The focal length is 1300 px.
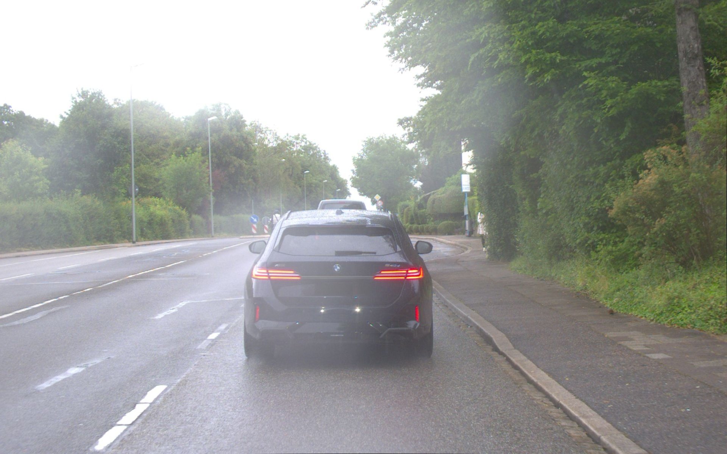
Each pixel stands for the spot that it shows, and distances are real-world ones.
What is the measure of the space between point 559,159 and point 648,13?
5.81m

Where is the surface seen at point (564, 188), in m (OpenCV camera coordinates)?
(3.44, -0.58, 21.96)

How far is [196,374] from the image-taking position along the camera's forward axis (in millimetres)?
11877

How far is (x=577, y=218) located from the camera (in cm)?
2123

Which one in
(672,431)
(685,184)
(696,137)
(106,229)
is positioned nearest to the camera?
(672,431)

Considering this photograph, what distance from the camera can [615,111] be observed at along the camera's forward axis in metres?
17.9

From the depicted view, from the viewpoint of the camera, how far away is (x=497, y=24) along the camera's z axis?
23.9 m

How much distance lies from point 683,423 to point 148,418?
3.85 m

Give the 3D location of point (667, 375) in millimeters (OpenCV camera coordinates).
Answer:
(2609, 1293, 11039)

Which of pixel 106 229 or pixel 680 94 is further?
pixel 106 229

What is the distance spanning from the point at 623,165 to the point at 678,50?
6.10 ft

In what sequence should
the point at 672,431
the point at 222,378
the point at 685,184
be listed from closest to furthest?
the point at 672,431 < the point at 222,378 < the point at 685,184

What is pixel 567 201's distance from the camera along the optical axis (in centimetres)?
2150

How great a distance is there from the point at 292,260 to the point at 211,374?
1340 mm

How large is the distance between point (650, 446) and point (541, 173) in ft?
61.8

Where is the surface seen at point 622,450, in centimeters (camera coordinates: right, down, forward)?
(163, 142, 810)

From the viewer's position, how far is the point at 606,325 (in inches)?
607

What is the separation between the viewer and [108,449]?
8.30 meters

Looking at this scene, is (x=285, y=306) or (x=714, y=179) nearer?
(x=285, y=306)

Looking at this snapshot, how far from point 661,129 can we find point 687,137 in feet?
1.52

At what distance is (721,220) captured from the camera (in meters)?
16.1

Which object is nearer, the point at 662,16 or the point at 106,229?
the point at 662,16

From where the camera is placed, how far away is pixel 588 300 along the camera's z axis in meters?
19.3
